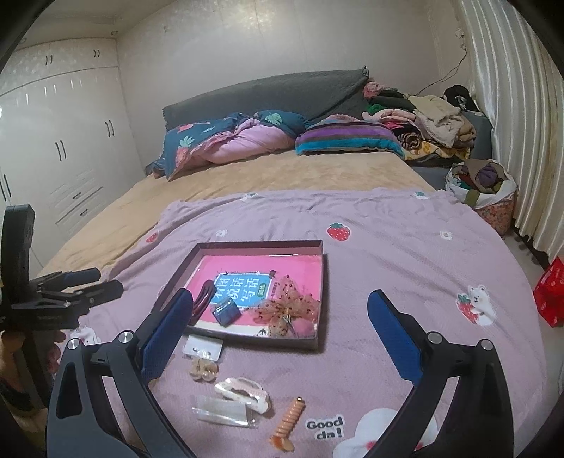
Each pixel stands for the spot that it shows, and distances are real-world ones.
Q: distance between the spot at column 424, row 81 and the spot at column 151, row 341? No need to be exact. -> 2.5 m
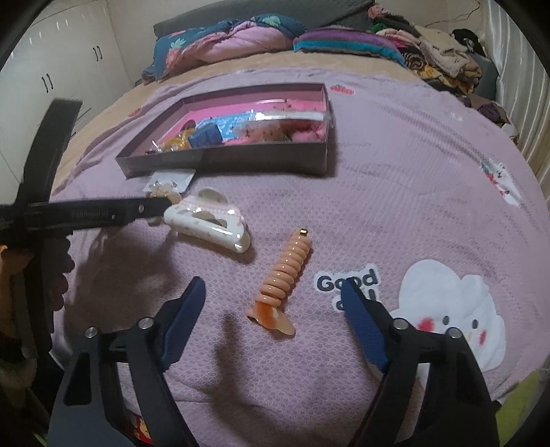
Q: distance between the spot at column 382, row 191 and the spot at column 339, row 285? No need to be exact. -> 0.1 m
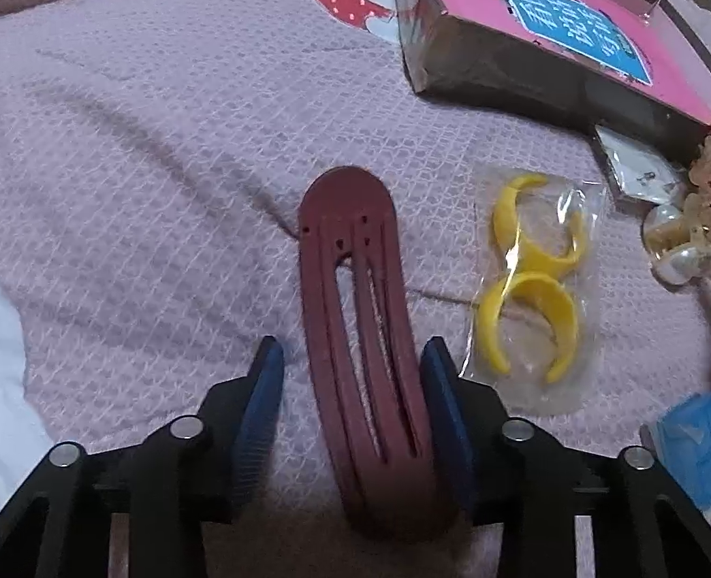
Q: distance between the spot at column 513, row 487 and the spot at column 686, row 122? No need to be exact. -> 0.2 m
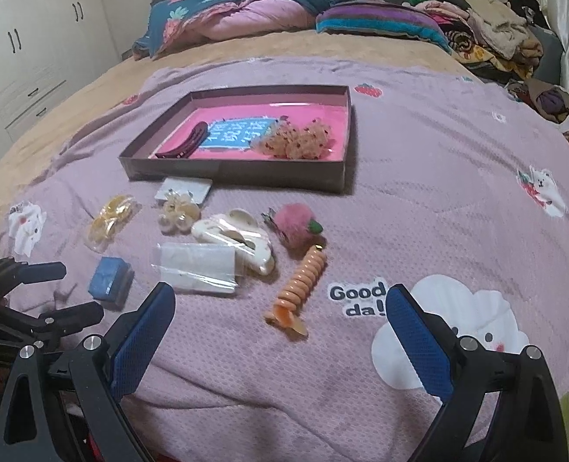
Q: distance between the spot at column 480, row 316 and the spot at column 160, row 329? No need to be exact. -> 0.2 m
